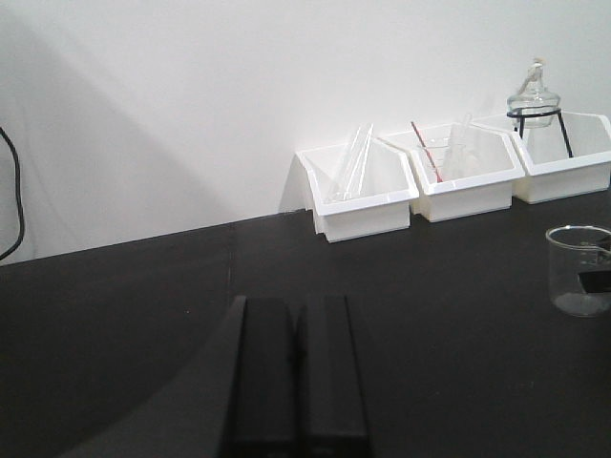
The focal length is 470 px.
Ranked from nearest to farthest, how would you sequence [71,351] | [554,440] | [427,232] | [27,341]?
[554,440] → [71,351] → [27,341] → [427,232]

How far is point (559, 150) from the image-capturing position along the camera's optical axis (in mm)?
794

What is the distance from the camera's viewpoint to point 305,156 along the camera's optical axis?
2.733ft

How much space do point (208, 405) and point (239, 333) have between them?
0.081ft

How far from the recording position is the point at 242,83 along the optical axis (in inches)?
32.38

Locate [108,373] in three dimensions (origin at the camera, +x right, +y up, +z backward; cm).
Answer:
(-18.6, -16.6, -47.5)

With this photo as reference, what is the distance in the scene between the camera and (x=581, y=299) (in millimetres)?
424

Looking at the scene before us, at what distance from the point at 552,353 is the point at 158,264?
548 millimetres

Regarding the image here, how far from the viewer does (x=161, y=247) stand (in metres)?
0.81

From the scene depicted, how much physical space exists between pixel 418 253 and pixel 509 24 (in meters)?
0.51

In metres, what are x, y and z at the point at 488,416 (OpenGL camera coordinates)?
(0.138, -0.149, -0.340)

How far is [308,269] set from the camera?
628 millimetres

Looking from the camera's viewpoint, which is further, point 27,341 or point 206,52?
point 206,52

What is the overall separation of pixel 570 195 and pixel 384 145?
28.9 centimetres

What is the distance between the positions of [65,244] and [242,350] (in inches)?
34.48

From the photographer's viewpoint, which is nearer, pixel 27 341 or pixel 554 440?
pixel 554 440

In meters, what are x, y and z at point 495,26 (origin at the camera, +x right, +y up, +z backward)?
(0.362, 0.328, -0.857)

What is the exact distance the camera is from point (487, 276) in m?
0.53

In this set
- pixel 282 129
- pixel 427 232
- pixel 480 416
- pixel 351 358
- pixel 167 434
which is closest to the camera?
pixel 167 434

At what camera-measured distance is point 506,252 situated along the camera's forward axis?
0.58m

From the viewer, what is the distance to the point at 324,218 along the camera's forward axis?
685 mm

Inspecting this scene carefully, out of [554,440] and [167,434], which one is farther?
[554,440]

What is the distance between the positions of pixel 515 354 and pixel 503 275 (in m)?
0.15
